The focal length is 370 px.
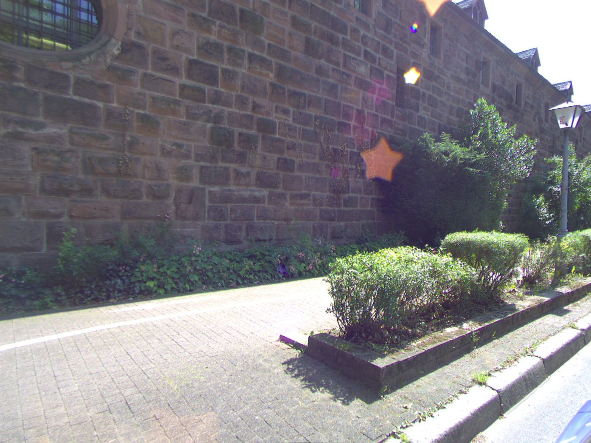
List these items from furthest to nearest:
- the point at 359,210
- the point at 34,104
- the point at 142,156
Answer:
the point at 359,210, the point at 142,156, the point at 34,104

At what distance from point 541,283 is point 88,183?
771 centimetres

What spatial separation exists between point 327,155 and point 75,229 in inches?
244

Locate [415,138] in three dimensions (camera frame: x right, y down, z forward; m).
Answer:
(3.55, -2.37, 10.70)

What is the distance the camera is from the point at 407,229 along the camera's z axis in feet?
39.8

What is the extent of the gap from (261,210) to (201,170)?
1.69 meters

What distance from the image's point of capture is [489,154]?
40.3 ft

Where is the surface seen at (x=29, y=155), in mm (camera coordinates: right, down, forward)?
(-4070, -966, 5743)

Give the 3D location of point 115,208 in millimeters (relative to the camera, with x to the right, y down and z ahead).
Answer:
(-3179, -233, 6565)

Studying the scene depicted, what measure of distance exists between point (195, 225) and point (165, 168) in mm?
1239

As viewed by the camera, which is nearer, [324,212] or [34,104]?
[34,104]

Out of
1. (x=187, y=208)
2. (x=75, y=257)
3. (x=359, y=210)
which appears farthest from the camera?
(x=359, y=210)

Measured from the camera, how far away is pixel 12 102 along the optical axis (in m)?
5.57

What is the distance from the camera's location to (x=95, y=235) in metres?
6.33

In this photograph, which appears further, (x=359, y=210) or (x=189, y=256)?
(x=359, y=210)

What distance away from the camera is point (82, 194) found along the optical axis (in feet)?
20.5

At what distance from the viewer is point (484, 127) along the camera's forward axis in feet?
41.1

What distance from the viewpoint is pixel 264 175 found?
850 centimetres

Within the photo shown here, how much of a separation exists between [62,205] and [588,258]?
10.0 meters

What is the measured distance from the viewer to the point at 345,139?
10204mm

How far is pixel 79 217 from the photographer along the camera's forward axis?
6.22 m

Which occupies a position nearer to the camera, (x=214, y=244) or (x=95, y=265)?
(x=95, y=265)

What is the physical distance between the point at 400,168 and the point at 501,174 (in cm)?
411
